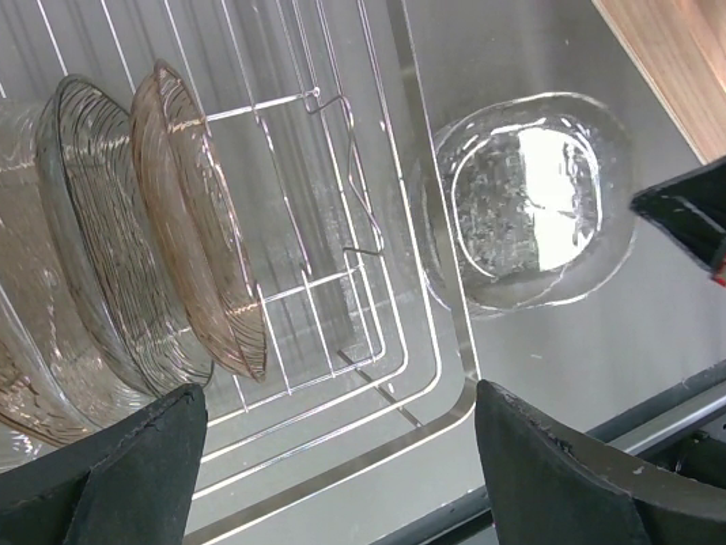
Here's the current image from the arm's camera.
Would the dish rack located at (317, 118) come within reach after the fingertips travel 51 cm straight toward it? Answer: Yes.
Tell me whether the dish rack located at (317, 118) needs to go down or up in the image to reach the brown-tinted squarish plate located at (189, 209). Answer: Down.
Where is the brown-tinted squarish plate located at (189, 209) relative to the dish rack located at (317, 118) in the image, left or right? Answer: Left.
